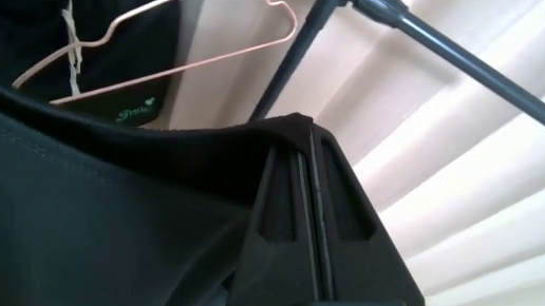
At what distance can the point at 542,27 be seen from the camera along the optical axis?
46.6 cm

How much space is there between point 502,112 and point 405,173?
0.233 m

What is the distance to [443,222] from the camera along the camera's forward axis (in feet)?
2.651

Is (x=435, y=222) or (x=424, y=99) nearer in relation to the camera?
(x=424, y=99)

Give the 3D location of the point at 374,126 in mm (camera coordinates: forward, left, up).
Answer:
(691, -207, 55)

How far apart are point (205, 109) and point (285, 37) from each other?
0.976 ft

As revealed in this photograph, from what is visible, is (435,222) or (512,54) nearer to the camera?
(512,54)

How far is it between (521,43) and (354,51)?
0.804ft

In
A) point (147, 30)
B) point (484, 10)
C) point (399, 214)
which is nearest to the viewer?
point (484, 10)

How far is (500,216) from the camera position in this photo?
2.407ft

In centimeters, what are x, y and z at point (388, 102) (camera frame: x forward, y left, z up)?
(64.0, -21.8, 9.5)

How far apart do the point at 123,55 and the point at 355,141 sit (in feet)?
1.663

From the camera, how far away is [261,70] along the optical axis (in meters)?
0.683

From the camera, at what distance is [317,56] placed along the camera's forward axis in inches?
24.39

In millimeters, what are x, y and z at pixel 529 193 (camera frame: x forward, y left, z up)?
(667, -512, -81)

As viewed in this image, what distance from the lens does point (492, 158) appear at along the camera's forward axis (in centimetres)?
64.1

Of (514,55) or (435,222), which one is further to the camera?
(435,222)

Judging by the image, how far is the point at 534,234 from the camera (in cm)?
73.8

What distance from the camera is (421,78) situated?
0.582 metres

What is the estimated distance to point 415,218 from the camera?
2.744 feet

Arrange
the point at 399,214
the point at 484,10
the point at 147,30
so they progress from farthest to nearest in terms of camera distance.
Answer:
the point at 399,214 > the point at 147,30 > the point at 484,10

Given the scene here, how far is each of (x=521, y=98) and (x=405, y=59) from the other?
0.814 ft

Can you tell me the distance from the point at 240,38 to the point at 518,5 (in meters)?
0.437
